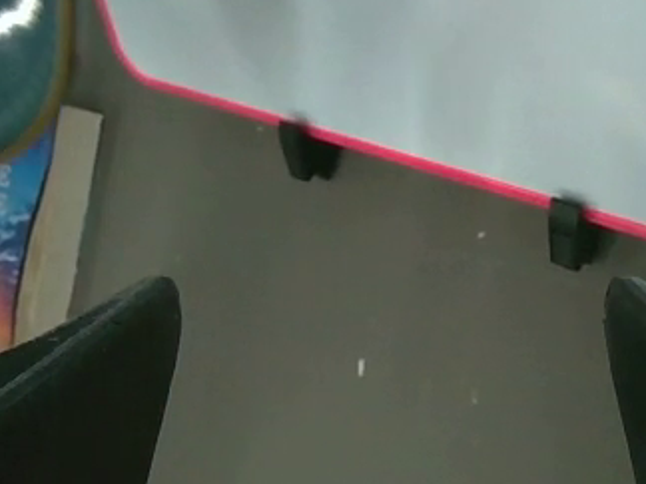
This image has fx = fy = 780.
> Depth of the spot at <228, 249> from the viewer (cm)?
44.3
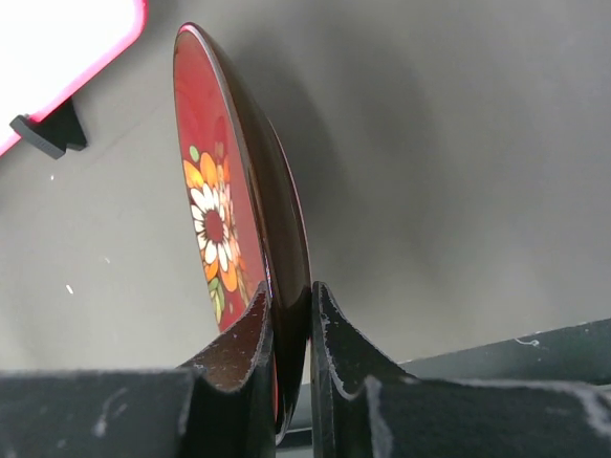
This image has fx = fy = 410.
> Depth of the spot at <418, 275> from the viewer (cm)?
18.9
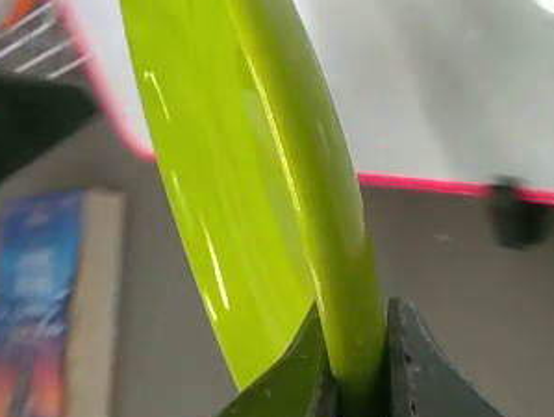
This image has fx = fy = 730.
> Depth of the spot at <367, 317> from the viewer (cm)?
10.1
